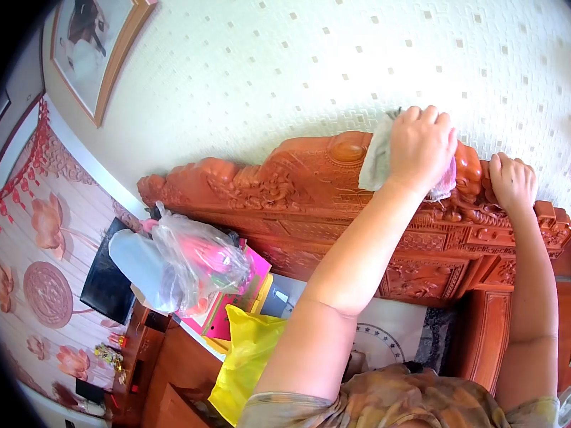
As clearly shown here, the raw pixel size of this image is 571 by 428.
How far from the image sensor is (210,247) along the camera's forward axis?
70.5 cm

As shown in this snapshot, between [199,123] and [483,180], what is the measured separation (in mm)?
670

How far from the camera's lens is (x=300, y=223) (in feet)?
1.881

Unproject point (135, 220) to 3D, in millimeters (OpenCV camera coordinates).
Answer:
(-1706, 55, 2061)

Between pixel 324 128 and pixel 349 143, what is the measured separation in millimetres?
117

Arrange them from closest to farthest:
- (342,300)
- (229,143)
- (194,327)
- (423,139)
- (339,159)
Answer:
1. (423,139)
2. (342,300)
3. (339,159)
4. (229,143)
5. (194,327)

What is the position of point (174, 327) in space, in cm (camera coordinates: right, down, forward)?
(-112.6, 108.1, 174.1)

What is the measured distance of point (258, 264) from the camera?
0.857 metres

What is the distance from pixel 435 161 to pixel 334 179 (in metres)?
0.188

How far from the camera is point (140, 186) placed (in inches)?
41.38

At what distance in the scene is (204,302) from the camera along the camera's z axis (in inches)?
27.75

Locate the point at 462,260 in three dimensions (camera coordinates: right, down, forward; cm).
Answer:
(42.3, 11.2, 39.4)

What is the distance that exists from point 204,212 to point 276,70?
2.108ft

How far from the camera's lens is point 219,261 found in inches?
26.89

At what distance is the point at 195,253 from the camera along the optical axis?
0.740m

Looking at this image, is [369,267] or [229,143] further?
[229,143]

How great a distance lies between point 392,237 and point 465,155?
171 mm

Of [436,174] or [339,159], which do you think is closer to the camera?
[436,174]

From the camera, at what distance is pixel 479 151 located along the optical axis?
0.267 meters

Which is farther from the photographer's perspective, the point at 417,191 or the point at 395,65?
the point at 395,65

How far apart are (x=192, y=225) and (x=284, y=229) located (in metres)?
0.365

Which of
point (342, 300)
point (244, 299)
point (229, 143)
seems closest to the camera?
point (342, 300)

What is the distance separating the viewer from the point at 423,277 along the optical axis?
52.3 cm
